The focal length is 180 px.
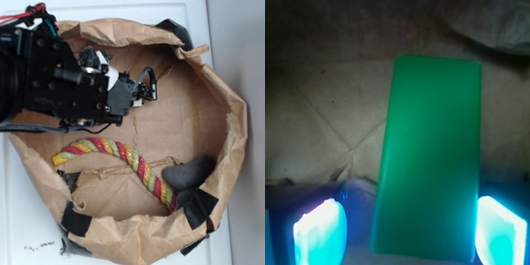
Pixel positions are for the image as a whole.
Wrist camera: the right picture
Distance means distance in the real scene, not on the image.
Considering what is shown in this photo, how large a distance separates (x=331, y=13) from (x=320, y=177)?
6.4 cm

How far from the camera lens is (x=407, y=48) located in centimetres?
7.7

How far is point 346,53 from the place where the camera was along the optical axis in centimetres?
7.8

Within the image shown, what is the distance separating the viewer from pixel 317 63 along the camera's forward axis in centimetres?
7.9

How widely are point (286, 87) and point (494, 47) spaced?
8.5 cm

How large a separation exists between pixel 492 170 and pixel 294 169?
0.074 m

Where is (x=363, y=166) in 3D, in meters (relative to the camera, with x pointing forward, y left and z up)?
(0.068, 0.013, -0.013)

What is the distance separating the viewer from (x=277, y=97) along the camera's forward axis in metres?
0.076

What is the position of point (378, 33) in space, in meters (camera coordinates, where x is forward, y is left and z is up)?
(0.076, 0.008, 0.041)

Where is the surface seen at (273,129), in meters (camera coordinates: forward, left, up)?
(0.072, 0.050, 0.001)

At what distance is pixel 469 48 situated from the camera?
2.90 inches

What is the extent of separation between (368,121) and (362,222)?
37 millimetres

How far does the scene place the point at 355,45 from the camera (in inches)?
3.03

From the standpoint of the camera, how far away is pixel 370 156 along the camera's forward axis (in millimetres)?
68

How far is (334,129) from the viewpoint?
7.2 cm

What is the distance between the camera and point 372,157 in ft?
0.224

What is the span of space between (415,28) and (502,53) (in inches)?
1.50

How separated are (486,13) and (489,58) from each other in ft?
0.064
